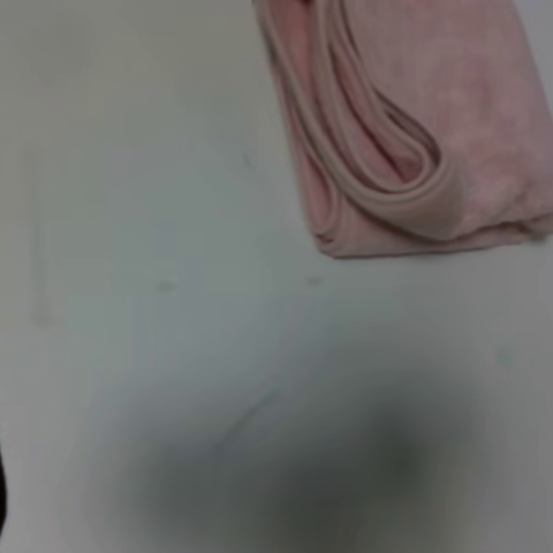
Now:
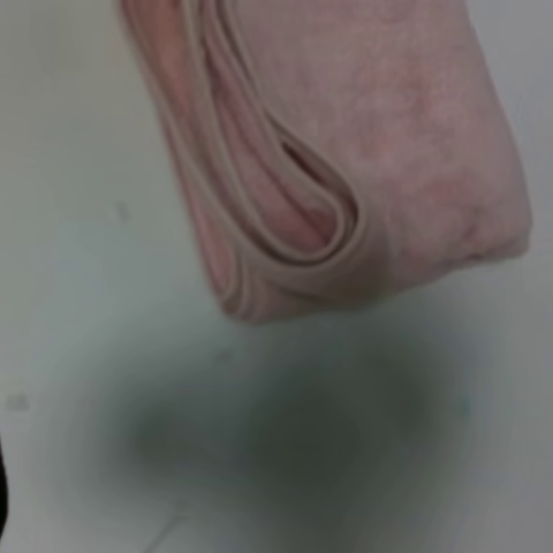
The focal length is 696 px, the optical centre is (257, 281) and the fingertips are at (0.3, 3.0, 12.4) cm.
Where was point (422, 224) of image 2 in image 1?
[485, 185]
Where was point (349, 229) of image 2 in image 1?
[432, 170]
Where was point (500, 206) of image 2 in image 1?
[547, 183]
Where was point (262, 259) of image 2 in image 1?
[362, 189]
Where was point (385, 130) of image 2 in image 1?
[458, 117]
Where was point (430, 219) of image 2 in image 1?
[492, 182]
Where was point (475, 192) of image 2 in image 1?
[528, 167]
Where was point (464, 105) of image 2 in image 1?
[522, 105]
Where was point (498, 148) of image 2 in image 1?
[548, 138]
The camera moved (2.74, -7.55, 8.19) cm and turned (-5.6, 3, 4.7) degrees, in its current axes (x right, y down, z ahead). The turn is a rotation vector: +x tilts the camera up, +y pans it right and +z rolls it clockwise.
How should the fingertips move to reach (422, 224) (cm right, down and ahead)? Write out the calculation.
Same point in image 1: (485, 185)
Lens distortion: small
Corrected for the turn = (485, 185) rotated by (5.6, -3, -4.7) degrees = (438, 99)
Disparity in y = 99 − 224 = -125 px
Pixels from centre = 99 − 281 = -182 px
Depth = (focal length × move down − pixels from centre × move ahead) ÷ disparity = (696 × (-7.55) − (-182) × 8.19) ÷ (-125) = (-5254.8 − (-1490.58)) ÷ (-125) = -3764.22 ÷ (-125) = 30.1 cm
Right of the camera = (x − centre x) × depth ÷ focal length = (422 − 257) × 30.1 ÷ 696 = 7.1 cm
Down from the camera = (y − centre y) × depth ÷ focal length = (224 − 281) × 30.1 ÷ 696 = -2.5 cm
Offset = (right, down, depth) − fingertips = (7.1, -2.5, 30.1) − (0.3, 3.0, 12.4) = (6.8, -5.5, 17.7) cm
Between the fingers? no
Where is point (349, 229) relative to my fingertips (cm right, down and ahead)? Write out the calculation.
Same point in image 1: (432, 170)
Lens distortion: small
Corrected for the turn = (432, 170) rotated by (5.6, -3, -4.7) degrees = (385, 88)
Disparity in y = 88 − 229 = -141 px
Pixels from centre = 88 − 281 = -193 px
Depth = (focal length × move down − pixels from centre × move ahead) ÷ disparity = (696 × (-7.55) − (-193) × 8.19) ÷ (-141) = (-5254.8 − (-1580.67)) ÷ (-141) = -3674.13 ÷ (-141) = 26.1 cm
Right of the camera = (x − centre x) × depth ÷ focal length = (349 − 257) × 26.1 ÷ 696 = 3.5 cm
Down from the camera = (y − centre y) × depth ÷ focal length = (229 − 281) × 26.1 ÷ 696 = -1.9 cm
Offset = (right, down, depth) − fingertips = (3.5, -1.9, 26.1) − (0.3, 3.0, 12.4) = (3.2, -4.9, 13.7) cm
Between the fingers? no
